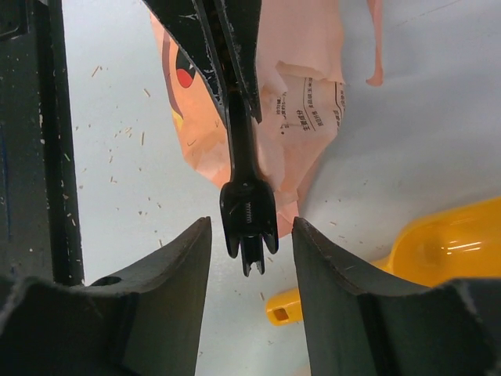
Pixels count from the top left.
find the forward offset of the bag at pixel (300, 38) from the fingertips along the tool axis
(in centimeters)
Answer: 10.3
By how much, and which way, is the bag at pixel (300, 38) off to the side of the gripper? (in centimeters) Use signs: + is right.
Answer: 3.1
